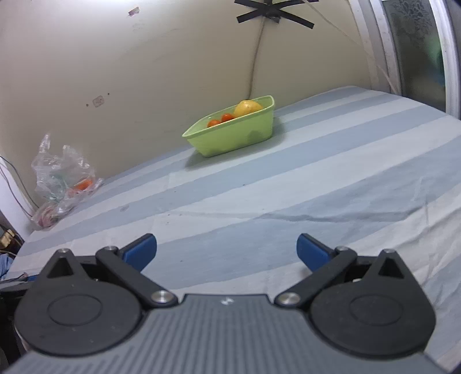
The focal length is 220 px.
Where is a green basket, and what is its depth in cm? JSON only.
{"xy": [253, 127], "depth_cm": 34.8}
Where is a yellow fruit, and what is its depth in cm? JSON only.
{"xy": [247, 107], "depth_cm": 41.4}
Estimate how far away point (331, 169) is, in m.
0.229
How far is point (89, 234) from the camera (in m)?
0.329
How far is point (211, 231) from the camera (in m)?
0.225
